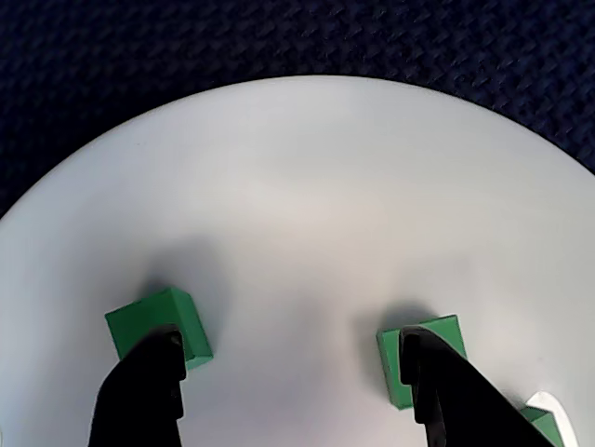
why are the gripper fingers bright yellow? They aren't yellow, the gripper fingers are black.
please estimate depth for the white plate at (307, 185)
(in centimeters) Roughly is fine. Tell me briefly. Roughly 15 centimeters.
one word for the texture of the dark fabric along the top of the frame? Woven
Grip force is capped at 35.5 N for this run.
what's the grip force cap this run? 35.5 N
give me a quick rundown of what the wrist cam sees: A round white surface, likely a plate, sits on dark navy textured fabric. Green blocks rest on it at the left and right, with another partly visible near the bottom right corner. Two black gripper fingers reach in from the bottom edge, overlapping the left and right blocks.
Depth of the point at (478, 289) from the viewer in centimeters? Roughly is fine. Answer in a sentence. Its depth is about 15 centimeters.
